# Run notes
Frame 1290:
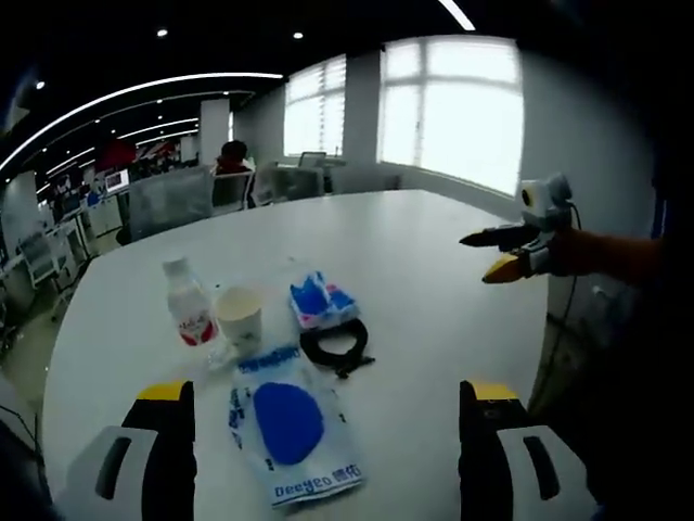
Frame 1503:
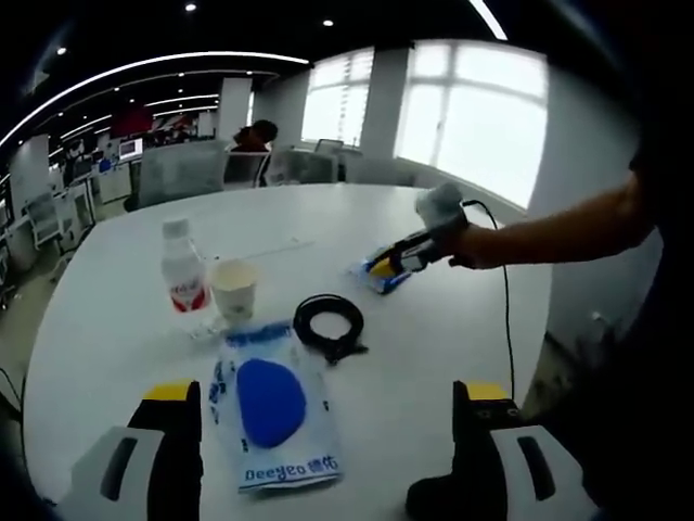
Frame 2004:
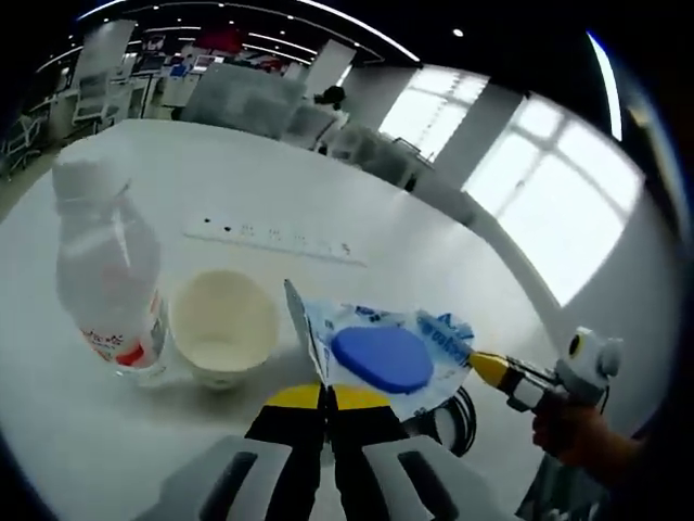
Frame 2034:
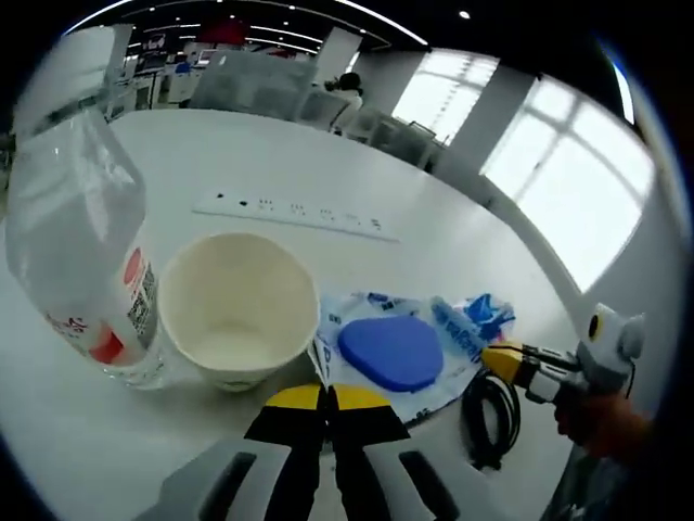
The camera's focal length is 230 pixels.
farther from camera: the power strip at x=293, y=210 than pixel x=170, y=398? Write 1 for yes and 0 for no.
1
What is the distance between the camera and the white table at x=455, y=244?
Its depth is about 18 inches.
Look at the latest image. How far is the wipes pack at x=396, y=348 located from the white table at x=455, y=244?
About 14 inches.
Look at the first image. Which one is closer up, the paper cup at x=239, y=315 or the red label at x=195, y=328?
Looks like the red label.
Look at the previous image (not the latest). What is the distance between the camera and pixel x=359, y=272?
Depth: 14 inches.
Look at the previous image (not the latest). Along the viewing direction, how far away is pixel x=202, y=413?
That's 6 inches.
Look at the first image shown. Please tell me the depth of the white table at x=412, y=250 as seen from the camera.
The depth is 26 inches.
